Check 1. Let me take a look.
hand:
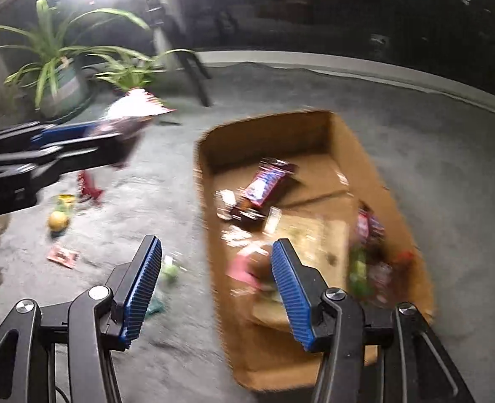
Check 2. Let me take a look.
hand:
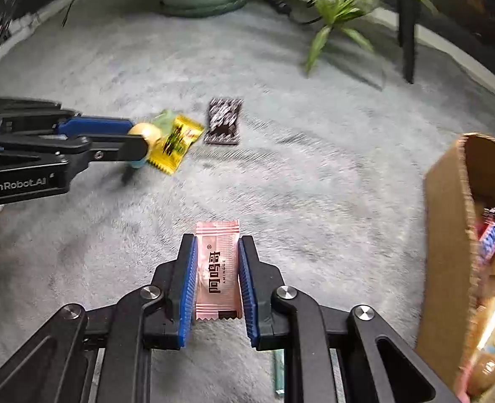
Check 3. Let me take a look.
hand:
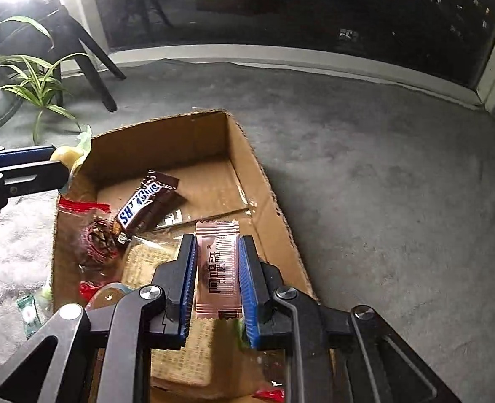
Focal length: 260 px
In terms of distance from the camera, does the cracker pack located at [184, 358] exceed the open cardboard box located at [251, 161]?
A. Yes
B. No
B.
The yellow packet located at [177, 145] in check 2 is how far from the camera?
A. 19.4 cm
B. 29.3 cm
A.
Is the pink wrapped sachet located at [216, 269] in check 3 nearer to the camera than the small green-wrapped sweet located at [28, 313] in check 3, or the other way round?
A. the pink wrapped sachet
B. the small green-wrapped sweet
A.
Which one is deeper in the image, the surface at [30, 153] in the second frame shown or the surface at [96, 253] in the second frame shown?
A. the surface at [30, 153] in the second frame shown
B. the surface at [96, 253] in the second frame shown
B.
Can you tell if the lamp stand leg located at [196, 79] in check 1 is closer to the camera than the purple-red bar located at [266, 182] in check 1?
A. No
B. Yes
A.
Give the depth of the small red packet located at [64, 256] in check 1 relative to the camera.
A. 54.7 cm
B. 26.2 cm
B.
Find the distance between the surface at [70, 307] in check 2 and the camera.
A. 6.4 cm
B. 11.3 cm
A.
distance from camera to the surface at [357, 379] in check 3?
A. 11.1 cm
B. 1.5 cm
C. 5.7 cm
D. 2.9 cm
C.
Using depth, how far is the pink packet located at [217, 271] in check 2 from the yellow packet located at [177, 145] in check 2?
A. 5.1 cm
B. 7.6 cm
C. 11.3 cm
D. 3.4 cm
C.
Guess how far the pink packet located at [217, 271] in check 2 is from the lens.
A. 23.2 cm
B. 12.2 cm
B.
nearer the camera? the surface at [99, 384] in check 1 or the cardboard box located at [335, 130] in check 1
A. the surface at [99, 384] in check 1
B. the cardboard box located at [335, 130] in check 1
A.
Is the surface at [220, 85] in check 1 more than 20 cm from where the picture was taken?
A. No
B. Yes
B.
